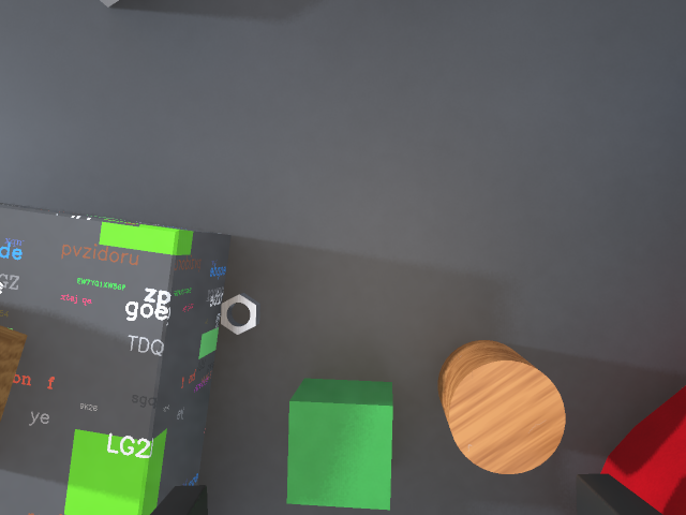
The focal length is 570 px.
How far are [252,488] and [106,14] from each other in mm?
187

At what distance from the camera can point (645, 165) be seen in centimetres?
20.2

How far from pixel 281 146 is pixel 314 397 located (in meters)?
0.09

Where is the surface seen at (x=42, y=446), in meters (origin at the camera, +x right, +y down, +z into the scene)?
(-0.086, 0.054, 0.163)

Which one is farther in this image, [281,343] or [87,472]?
[281,343]

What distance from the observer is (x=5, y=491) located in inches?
6.46

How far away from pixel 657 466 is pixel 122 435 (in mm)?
161

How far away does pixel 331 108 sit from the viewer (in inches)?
8.28

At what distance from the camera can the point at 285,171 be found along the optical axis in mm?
212

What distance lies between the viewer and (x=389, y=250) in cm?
20.9

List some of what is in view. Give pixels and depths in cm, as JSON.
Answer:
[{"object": "block", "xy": [340, 443], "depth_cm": 17.9}, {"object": "cylinder", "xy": [500, 408], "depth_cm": 16.8}, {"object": "nut", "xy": [229, 319], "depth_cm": 21.0}]

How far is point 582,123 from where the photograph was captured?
20.3 centimetres

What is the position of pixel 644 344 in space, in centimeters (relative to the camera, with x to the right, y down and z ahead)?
(10.7, 3.1, 20.2)

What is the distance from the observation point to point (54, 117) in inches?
8.61

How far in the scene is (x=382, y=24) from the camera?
20.8 cm

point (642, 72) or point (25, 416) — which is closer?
point (25, 416)

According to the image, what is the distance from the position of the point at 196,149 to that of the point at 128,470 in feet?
0.37
